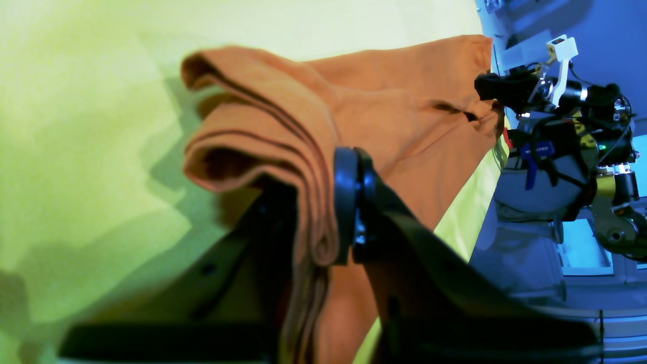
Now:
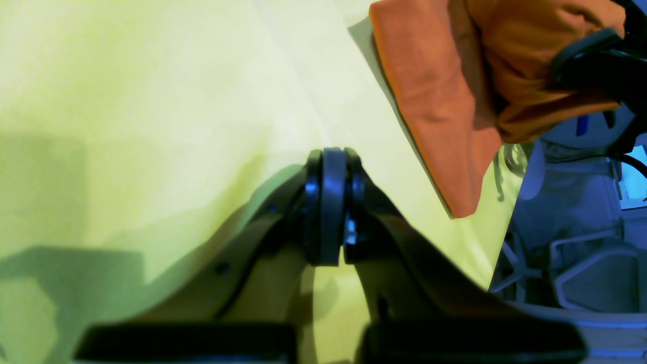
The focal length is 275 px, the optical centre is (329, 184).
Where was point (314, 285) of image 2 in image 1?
hidden
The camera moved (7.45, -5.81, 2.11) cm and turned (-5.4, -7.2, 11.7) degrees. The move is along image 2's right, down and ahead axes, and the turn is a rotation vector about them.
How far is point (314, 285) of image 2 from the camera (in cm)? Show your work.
Match in image 1: hidden, so can't triangulate
Depth by eye: about 13.0 cm
